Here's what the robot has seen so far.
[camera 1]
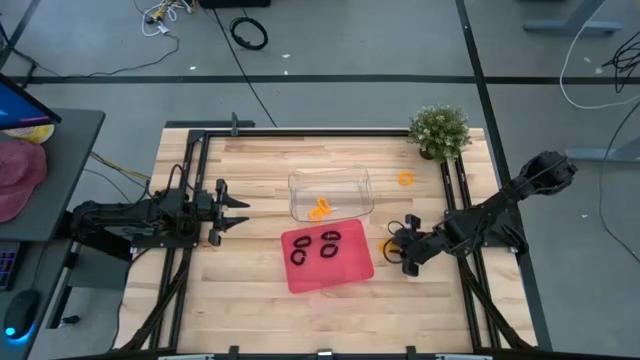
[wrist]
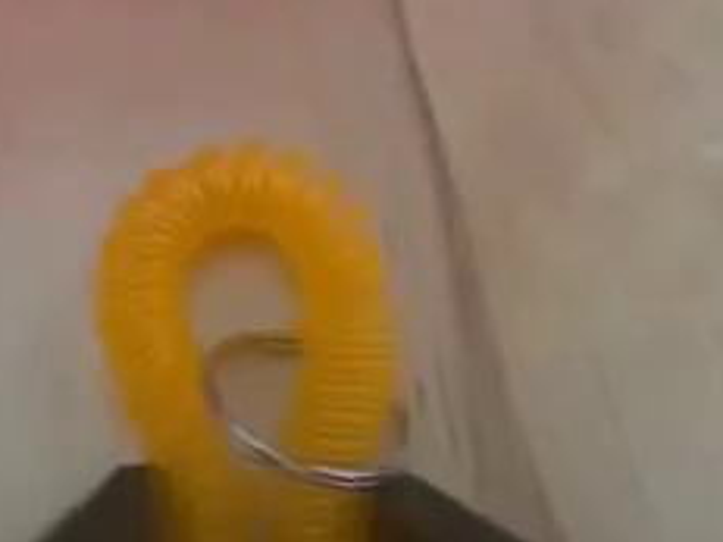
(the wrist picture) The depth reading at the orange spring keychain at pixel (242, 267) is 11.8 cm.
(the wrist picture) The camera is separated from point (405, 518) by 9.1 cm.
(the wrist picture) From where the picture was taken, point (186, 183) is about 11.7 cm away.
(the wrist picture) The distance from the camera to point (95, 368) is 11.3 cm.
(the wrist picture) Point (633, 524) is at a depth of 11.7 cm.
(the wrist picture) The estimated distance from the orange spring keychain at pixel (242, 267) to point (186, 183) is 1.2 cm.
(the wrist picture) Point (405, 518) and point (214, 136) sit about 5.5 cm from each other.
